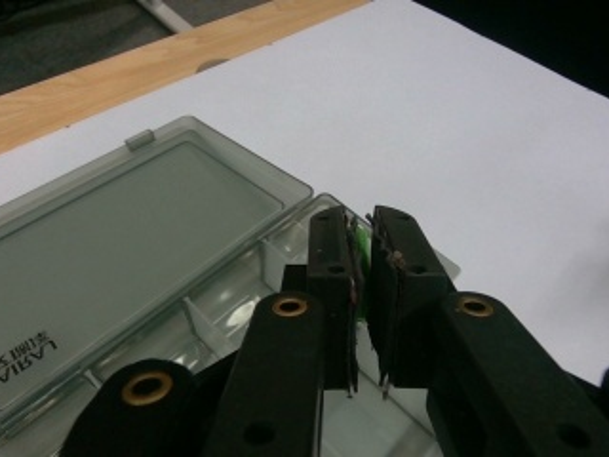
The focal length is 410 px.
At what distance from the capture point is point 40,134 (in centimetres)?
32.8

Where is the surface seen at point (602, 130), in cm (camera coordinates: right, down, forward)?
(26.8, -8.8, 35.9)

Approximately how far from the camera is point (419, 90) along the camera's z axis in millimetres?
375

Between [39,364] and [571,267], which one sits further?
[571,267]

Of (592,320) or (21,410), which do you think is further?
(592,320)

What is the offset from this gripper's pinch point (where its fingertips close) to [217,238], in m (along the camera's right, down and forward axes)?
(-0.067, -0.001, 0.142)

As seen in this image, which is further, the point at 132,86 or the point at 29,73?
the point at 29,73

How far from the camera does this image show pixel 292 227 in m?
0.238

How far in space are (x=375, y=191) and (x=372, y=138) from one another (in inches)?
2.26

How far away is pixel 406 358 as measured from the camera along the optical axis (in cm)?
7.6

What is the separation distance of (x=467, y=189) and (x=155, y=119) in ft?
0.806

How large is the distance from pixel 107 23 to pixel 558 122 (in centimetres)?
170.5

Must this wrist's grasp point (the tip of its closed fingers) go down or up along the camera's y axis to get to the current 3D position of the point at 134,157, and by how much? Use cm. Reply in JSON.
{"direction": "up", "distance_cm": 5.7}

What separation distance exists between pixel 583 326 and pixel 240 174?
0.771ft

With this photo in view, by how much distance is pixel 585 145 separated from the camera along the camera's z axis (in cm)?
34.5

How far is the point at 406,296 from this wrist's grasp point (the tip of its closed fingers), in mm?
41

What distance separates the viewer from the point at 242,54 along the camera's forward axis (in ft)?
1.282

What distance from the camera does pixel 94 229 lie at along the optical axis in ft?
0.829

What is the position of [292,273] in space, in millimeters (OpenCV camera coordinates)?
(-2, 9, 84)

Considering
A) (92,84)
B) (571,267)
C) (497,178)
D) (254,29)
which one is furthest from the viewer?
(254,29)

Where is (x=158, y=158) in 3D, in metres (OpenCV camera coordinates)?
(-0.102, -0.049, 0.294)

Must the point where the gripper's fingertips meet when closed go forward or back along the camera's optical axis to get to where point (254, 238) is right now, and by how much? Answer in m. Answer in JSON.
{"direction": "forward", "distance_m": 0.105}

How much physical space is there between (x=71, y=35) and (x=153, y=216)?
1617mm

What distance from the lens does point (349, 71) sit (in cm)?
38.5

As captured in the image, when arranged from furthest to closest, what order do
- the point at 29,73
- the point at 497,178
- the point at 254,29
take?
1. the point at 29,73
2. the point at 254,29
3. the point at 497,178

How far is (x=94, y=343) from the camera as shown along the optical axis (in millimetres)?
202

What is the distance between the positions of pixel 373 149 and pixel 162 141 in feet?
0.522
